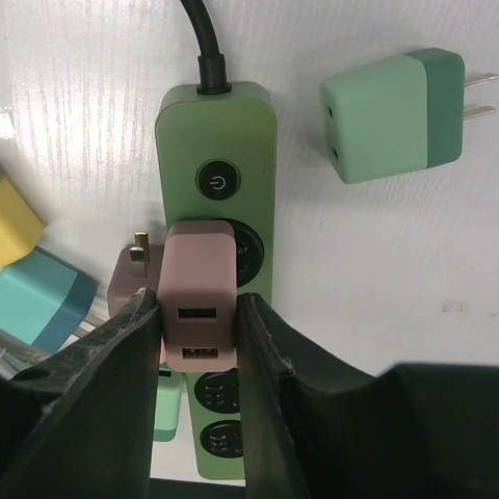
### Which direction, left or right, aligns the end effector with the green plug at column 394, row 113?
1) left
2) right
2)

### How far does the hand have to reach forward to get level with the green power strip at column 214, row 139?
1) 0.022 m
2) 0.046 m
2)

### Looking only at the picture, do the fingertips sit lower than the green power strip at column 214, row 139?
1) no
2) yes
2)

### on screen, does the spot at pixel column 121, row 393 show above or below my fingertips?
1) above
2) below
2)

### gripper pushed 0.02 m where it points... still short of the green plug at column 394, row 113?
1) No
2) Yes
2)

